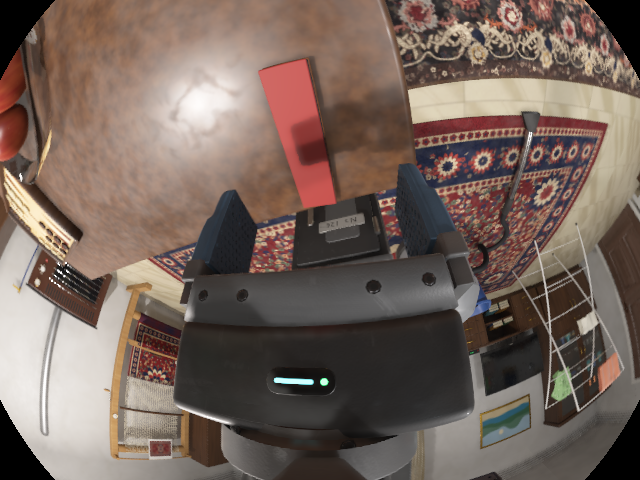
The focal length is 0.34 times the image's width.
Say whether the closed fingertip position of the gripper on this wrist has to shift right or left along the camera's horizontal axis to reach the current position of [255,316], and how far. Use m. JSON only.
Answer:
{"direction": "left", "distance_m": 0.020}

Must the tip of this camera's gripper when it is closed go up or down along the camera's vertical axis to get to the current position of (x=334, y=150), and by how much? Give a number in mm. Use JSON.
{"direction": "up", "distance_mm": 52}

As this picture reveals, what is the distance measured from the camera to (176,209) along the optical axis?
0.747 ft

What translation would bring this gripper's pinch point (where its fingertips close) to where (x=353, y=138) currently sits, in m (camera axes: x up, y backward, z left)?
(0.060, -0.037, -0.029)

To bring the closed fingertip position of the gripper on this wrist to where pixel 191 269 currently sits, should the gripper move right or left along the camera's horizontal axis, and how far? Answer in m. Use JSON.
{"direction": "left", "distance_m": 0.058}

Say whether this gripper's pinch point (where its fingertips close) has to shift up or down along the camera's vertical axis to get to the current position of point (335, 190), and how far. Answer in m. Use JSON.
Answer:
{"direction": "up", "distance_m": 0.024}

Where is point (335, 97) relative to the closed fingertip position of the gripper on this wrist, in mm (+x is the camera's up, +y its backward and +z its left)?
(82, -8, -12)

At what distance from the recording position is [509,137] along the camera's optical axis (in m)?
0.51

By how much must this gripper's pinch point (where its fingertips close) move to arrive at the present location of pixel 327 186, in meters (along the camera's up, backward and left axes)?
(0.025, -0.069, -0.008)

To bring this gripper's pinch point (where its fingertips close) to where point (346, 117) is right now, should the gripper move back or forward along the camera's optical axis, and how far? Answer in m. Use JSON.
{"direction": "forward", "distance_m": 0.022}

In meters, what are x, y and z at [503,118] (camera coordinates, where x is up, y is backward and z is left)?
(0.416, -0.461, -0.628)

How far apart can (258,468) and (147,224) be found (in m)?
0.34

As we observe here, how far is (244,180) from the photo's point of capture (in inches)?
7.89

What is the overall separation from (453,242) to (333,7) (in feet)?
0.51

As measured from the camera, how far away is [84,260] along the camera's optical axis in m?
0.36

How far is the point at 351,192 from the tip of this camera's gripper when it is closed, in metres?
0.10

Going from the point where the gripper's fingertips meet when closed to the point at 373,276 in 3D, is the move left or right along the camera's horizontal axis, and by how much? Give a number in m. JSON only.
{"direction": "right", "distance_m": 0.017}

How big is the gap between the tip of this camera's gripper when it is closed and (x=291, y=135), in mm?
66

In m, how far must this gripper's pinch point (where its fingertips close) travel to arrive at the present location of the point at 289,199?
0.10

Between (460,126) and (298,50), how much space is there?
0.67 meters
